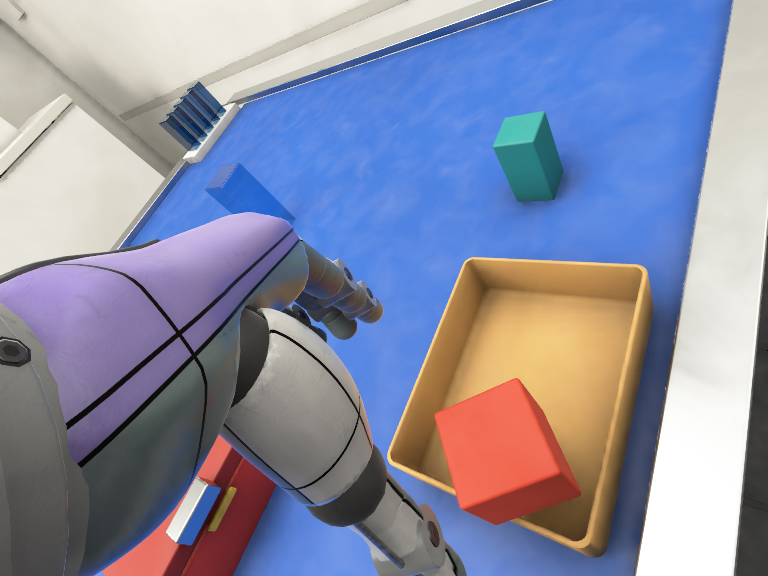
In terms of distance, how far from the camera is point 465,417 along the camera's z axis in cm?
22.4

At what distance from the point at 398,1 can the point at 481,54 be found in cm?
72.3

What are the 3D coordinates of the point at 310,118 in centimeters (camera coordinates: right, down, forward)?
(-13.8, -31.8, 80.6)

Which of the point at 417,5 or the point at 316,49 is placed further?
the point at 316,49

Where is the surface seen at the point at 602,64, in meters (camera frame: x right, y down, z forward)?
(0.237, -0.243, 0.467)

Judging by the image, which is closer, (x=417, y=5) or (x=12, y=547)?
(x=12, y=547)

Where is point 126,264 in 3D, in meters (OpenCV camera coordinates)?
(-0.043, -0.004, 0.072)

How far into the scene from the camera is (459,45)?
65.9 cm

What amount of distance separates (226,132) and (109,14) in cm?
122.0

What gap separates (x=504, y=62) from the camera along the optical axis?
569 millimetres

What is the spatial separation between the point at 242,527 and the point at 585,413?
290 mm

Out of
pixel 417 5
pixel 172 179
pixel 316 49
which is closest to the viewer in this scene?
pixel 172 179

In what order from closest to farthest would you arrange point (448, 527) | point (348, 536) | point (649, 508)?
point (649, 508) → point (448, 527) → point (348, 536)

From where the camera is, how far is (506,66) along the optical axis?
0.562 metres

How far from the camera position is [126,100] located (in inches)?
88.14

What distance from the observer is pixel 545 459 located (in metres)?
0.193

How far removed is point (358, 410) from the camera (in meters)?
0.101

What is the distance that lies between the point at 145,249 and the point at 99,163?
7.334 feet

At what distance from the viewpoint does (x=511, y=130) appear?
0.372 metres

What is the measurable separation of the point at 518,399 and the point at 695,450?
0.111m

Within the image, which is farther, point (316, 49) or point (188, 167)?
point (316, 49)

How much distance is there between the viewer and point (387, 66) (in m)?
0.754

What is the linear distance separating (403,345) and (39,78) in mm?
2861
